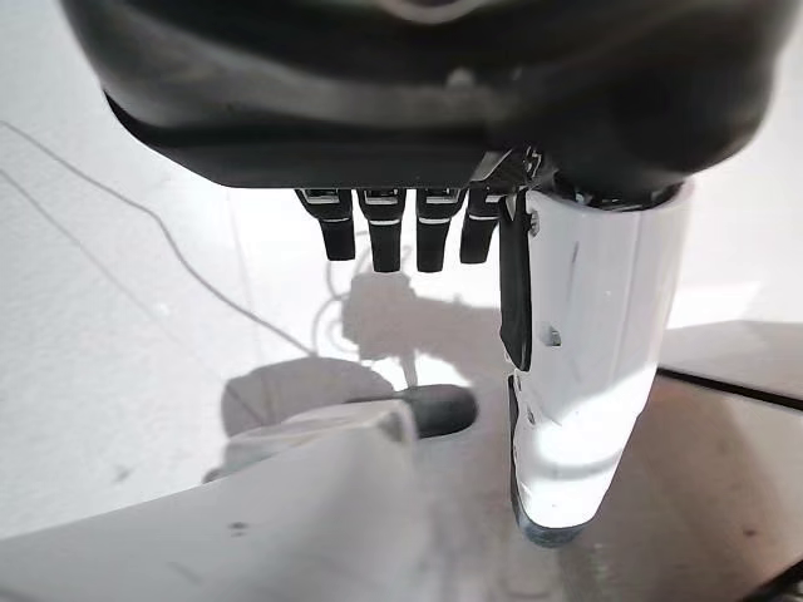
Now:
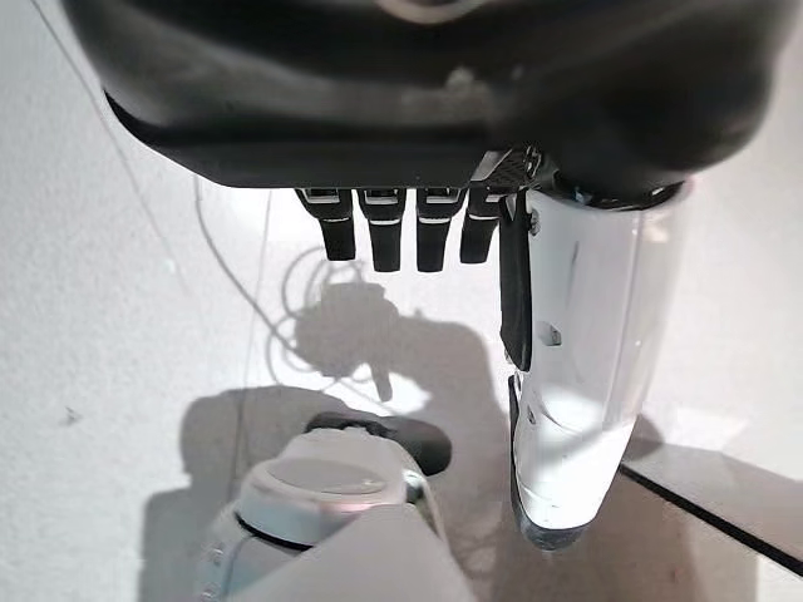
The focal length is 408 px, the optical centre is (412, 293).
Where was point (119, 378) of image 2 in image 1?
[158, 426]
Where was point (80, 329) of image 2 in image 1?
[108, 394]
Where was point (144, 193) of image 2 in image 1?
[120, 252]
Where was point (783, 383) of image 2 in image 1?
[790, 232]
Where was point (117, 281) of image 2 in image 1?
[125, 341]
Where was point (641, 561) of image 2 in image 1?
[693, 444]
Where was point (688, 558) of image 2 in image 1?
[738, 428]
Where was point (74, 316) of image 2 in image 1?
[99, 384]
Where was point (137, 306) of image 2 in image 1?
[151, 358]
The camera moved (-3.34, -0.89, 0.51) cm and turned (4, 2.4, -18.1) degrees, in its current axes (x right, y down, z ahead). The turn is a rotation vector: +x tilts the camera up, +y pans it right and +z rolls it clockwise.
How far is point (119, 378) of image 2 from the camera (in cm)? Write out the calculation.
Same point in image 1: (158, 426)
Lens distortion: small
Without the rotation = (158, 426) rotated by (-4, -2.4, 18.1) degrees = (94, 369)
Disparity in x = 94 − 119 = -25 px
Pixels from centre = 94 − 412 = -318 px
Depth = (focal length × move right − pixels from centre × move ahead) / disparity = (408 × (-3.34) − (-318) × 0.51) / (-25) = (-1362.72 − (-162.18)) / (-25) = -1200.54 / (-25) = 48.0 cm
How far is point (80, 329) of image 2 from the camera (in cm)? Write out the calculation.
Same point in image 1: (108, 394)
Lens distortion: small
Without the rotation = (108, 394) rotated by (-4, -2.4, 18.1) degrees = (55, 321)
Disparity in x = 55 − 80 = -25 px
Pixels from centre = 55 − 412 = -357 px
Depth = (focal length × move right − pixels from centre × move ahead) / disparity = (408 × (-3.34) − (-357) × 0.51) / (-25) = (-1362.72 − (-182.07)) / (-25) = -1180.65 / (-25) = 47.2 cm
